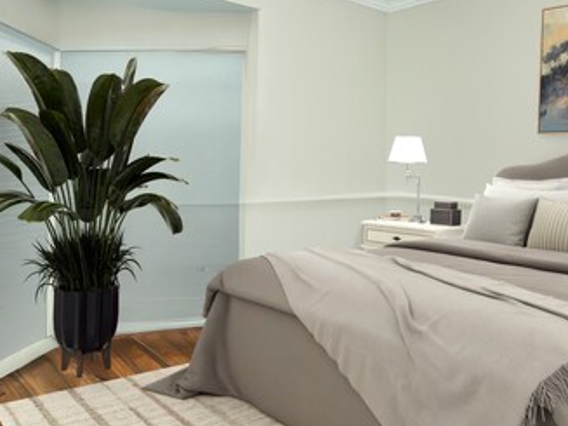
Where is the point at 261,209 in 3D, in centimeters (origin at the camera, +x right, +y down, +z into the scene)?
(-15, -3, 456)

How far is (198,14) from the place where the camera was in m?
4.55

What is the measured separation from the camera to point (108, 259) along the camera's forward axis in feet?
11.6

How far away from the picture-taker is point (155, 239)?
462cm

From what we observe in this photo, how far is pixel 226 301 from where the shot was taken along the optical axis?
2.99 metres

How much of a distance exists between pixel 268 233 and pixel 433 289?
2538mm

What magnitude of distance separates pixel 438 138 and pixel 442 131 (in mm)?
68

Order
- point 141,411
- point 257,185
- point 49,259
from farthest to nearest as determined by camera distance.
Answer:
point 257,185 → point 49,259 → point 141,411

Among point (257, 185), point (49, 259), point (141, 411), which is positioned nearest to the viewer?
point (141, 411)

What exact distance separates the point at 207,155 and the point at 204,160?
5cm

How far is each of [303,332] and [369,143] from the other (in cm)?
302

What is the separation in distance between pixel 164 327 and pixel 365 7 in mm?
3084

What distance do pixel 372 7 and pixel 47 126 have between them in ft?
9.96

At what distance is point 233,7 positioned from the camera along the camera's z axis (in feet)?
14.5

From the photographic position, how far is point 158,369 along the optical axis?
3.59 meters

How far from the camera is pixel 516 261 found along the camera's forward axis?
273cm

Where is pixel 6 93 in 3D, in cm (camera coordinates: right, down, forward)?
(-161, -72, 379)

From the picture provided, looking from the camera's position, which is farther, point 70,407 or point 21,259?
point 21,259

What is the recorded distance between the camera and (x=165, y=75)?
4.55 metres

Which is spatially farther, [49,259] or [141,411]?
[49,259]

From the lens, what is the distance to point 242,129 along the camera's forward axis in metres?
4.65

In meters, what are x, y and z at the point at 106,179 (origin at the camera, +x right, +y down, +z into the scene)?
(-0.95, -0.19, 3.46)

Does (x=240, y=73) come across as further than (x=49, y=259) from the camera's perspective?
Yes
